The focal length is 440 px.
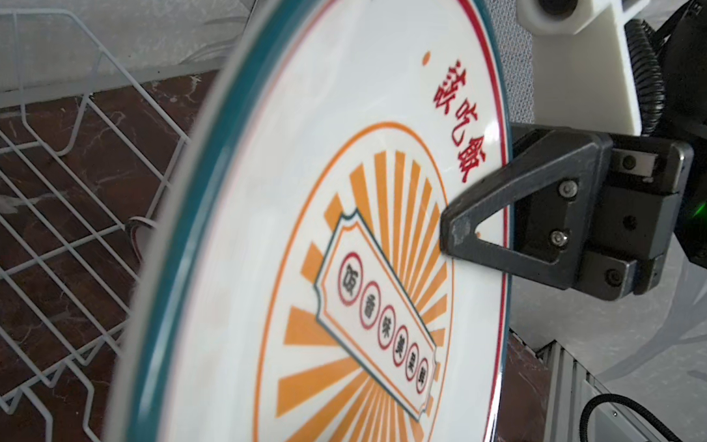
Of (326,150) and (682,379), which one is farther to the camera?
(682,379)

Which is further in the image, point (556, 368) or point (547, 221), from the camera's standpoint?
point (556, 368)

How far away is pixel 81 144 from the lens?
48.9 cm

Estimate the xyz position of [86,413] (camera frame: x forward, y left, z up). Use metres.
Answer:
(0.326, 0.201, -0.136)

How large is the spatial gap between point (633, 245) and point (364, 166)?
155 mm

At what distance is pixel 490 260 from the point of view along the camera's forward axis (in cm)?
18.2

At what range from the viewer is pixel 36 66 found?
0.518m

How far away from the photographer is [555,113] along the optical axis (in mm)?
218

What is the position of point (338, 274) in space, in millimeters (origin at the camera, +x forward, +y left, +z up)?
(98, 3, -11)

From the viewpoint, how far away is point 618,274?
0.194 metres

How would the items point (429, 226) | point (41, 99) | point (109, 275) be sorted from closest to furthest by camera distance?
point (429, 226) → point (109, 275) → point (41, 99)

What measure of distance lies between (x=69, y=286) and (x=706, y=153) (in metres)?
0.470

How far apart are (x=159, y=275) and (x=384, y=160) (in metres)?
0.075

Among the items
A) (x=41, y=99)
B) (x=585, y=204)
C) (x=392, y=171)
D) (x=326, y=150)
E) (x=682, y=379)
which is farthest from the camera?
(x=682, y=379)

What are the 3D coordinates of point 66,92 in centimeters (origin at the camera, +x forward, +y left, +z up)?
(52.5, 33.1, 13.7)

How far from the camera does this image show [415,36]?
0.355 ft

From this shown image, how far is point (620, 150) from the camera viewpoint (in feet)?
0.636

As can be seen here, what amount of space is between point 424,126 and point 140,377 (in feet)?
0.344

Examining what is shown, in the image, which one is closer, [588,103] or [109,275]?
[588,103]

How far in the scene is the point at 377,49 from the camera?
0.310 feet

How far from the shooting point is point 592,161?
0.612ft

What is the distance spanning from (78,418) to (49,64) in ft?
1.306

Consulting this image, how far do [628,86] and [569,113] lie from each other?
0.088ft
